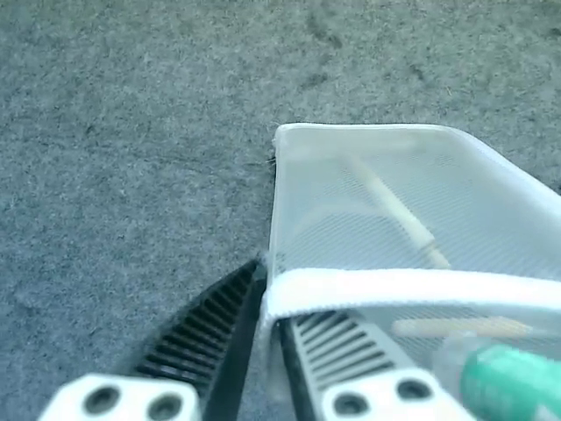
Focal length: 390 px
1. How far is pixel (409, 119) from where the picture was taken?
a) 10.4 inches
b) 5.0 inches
a)
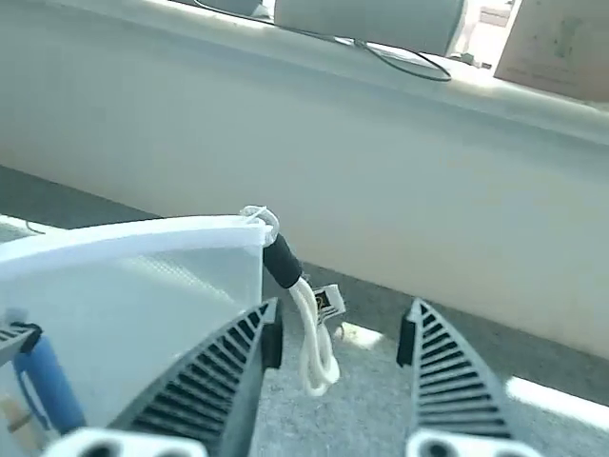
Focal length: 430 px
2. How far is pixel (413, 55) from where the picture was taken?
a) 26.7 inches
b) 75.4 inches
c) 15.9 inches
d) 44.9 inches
c)
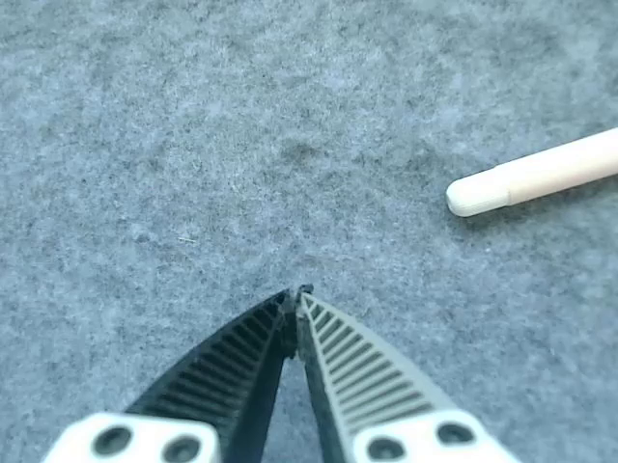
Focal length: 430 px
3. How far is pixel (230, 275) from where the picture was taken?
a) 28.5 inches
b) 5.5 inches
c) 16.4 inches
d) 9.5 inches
b)
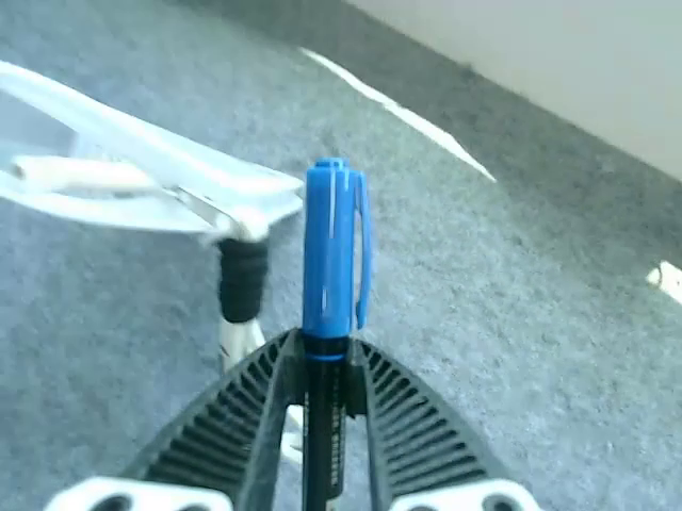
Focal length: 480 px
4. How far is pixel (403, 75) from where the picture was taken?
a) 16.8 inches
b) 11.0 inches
a)
